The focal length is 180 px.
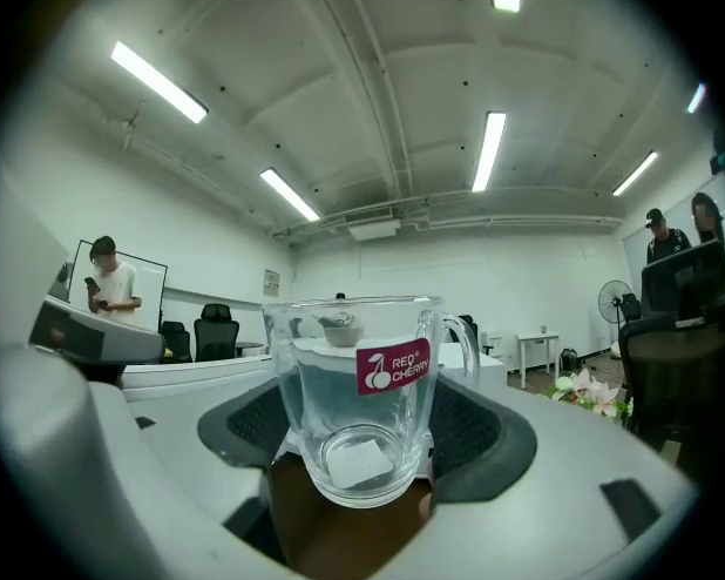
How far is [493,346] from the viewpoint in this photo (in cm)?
245.2

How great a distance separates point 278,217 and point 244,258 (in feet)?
3.756

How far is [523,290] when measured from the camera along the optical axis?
2.720 m

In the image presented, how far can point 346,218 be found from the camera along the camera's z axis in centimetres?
331.2

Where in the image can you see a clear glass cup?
(363, 396)

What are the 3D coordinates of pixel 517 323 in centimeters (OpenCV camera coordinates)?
(290.0, 62.9, 267.2)

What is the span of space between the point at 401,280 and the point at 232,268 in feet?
11.140

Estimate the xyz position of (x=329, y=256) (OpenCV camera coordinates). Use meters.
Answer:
(-0.839, -0.840, 4.369)

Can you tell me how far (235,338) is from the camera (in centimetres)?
185.6

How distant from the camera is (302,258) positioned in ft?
15.199

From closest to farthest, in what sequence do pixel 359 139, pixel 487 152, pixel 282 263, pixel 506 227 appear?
1. pixel 487 152
2. pixel 359 139
3. pixel 506 227
4. pixel 282 263

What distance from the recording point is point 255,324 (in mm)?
3451

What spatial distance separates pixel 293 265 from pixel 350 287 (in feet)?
5.968

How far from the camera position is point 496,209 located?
3.018 meters

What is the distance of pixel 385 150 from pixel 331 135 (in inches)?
31.91

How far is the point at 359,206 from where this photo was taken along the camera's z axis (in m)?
3.663

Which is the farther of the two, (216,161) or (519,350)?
(519,350)

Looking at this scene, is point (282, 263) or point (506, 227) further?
point (282, 263)
